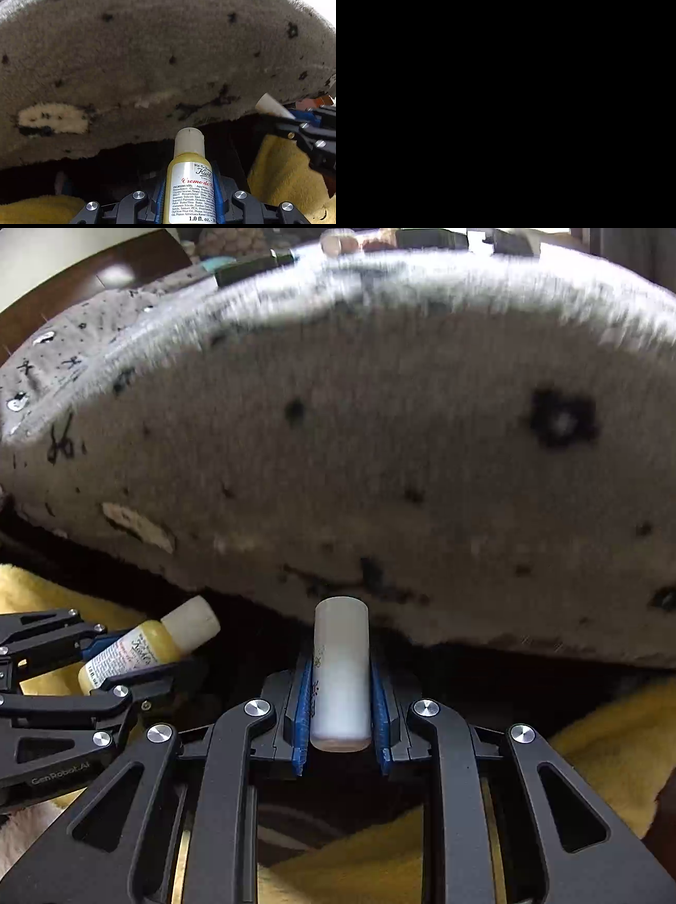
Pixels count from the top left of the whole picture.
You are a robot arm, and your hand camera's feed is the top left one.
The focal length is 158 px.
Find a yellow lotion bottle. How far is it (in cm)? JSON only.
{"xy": [190, 186], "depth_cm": 8.3}
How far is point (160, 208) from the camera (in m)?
0.075
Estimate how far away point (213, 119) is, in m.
0.261
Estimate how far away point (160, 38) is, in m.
0.106
